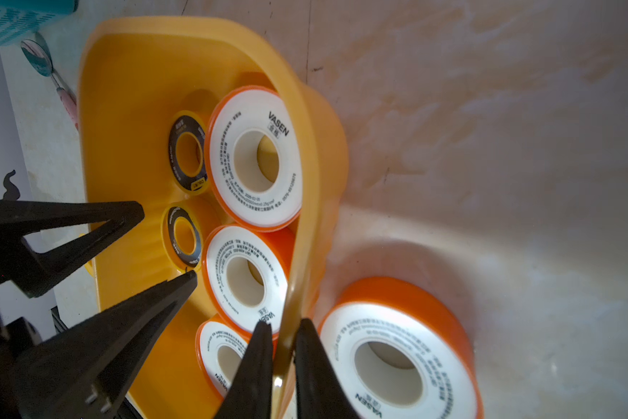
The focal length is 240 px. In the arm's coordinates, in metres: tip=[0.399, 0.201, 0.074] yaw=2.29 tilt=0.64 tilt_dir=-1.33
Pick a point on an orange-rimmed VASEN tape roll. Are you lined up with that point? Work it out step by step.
Orange-rimmed VASEN tape roll: pixel (247, 258)
Going straight down, the gripper lands at: (285, 334)
Gap right in the picture ≈ -0.051 m
Gap up in the picture ≈ 0.004 m
Picture right, in the arm's axes = (cos(yaw), sin(yaw)) = (cos(2.29), sin(2.29)) = (-0.659, 0.752)
Picture up, in the arm's axes = (-sin(yaw), cos(yaw)) = (-0.752, -0.659)
Move = gap right * picture right + gap up * picture up = -0.051 * (-0.659, 0.752) + 0.004 * (-0.752, -0.659) = (0.031, -0.041) m
New position = tip + move = (0.399, 0.201) + (0.031, -0.041) = (0.430, 0.160) m
Length of the move = sqrt(0.031^2 + (-0.041)^2) = 0.051 m
Lined up (within 0.02 m)? 0.051 >= 0.02, so no
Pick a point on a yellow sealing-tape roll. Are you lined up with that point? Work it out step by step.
Yellow sealing-tape roll: pixel (189, 218)
Going straight down, the gripper lands at: (285, 334)
Gap right in the picture ≈ -0.113 m
Gap up in the picture ≈ 0.017 m
Picture right, in the arm's axes = (cos(yaw), sin(yaw)) = (cos(2.29), sin(2.29)) = (-0.659, 0.752)
Picture up, in the arm's axes = (-sin(yaw), cos(yaw)) = (-0.752, -0.659)
Move = gap right * picture right + gap up * picture up = -0.113 * (-0.659, 0.752) + 0.017 * (-0.752, -0.659) = (0.062, -0.096) m
New position = tip + move = (0.399, 0.201) + (0.062, -0.096) = (0.461, 0.105) m
Length of the move = sqrt(0.062^2 + (-0.096)^2) = 0.114 m
Lined up (within 0.02 m)? 0.114 >= 0.02, so no
